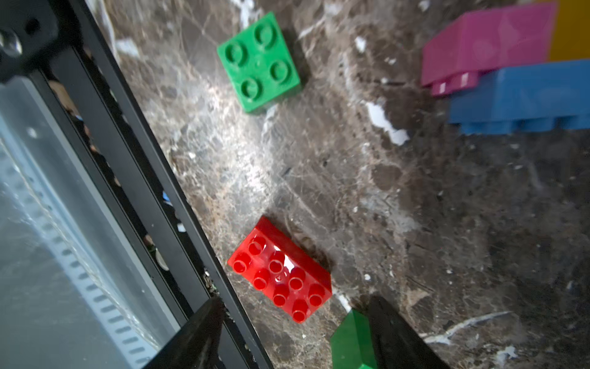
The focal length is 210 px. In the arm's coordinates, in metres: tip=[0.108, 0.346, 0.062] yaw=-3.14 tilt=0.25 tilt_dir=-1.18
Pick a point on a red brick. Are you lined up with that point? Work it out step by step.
Red brick: pixel (281, 271)
Where the gripper would land: (298, 265)
Error right in the picture ≈ -0.010 m
Error up in the picture ≈ -0.002 m
Picture right, in the arm's axes = (cos(yaw), sin(yaw)) = (cos(-3.14), sin(-3.14)) = (-1.000, -0.002)
Picture up, in the arm's axes = (-sin(yaw), cos(yaw)) = (0.002, -1.000)
Move = error right × picture right + error up × picture up = -0.010 × (-1.000, -0.002) + (-0.002) × (0.002, -1.000) = (0.010, 0.002) m
Target = tip + move = (0.108, 0.346) + (0.010, 0.002) = (0.118, 0.348) m
Length of the move = √(0.010² + 0.002²) = 0.010 m
Lined up (within 0.02 m)? 0.010 < 0.02, so yes
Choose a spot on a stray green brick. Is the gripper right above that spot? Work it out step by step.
Stray green brick: pixel (351, 341)
Where the gripper would land: (298, 265)
Error right in the picture ≈ 0.035 m
Error up in the picture ≈ -0.049 m
Picture right, in the arm's axes = (cos(yaw), sin(yaw)) = (cos(-3.14), sin(-3.14)) = (-1.000, -0.002)
Picture up, in the arm's axes = (-sin(yaw), cos(yaw)) = (0.002, -1.000)
Move = error right × picture right + error up × picture up = 0.035 × (-1.000, -0.002) + (-0.049) × (0.002, -1.000) = (-0.035, 0.049) m
Target = tip + move = (0.108, 0.346) + (-0.035, 0.049) = (0.073, 0.395) m
Length of the move = √((-0.035)² + 0.049²) = 0.060 m
Lined up (within 0.02 m)? 0.060 ≥ 0.02, so no
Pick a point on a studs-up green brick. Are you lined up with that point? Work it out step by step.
Studs-up green brick: pixel (259, 60)
Where the gripper would land: (298, 265)
Error right in the picture ≈ -0.021 m
Error up in the picture ≈ 0.105 m
Picture right, in the arm's axes = (cos(yaw), sin(yaw)) = (cos(-3.14), sin(-3.14)) = (-1.000, -0.002)
Picture up, in the arm's axes = (-sin(yaw), cos(yaw)) = (0.002, -1.000)
Move = error right × picture right + error up × picture up = -0.021 × (-1.000, -0.002) + 0.105 × (0.002, -1.000) = (0.021, -0.105) m
Target = tip + move = (0.108, 0.346) + (0.021, -0.105) = (0.129, 0.241) m
Length of the move = √(0.021² + (-0.105)²) = 0.107 m
Lined up (within 0.02 m)? 0.107 ≥ 0.02, so no
